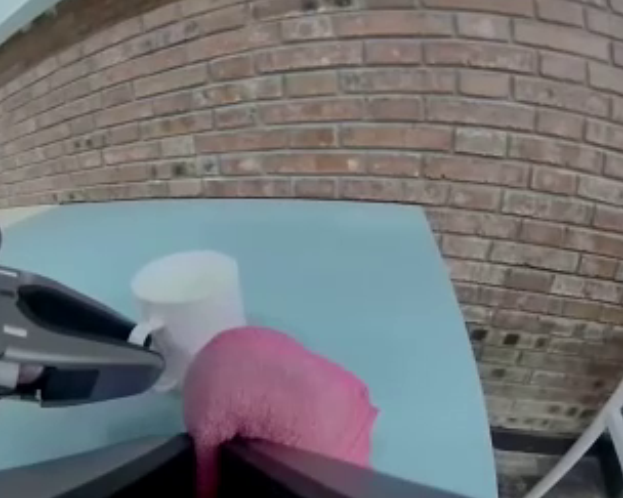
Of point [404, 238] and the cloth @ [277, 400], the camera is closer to the cloth @ [277, 400].
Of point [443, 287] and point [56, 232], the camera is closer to point [443, 287].
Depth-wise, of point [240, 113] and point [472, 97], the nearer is point [472, 97].
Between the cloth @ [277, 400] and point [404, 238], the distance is 0.461 m.
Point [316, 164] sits 0.728 m from the camera.
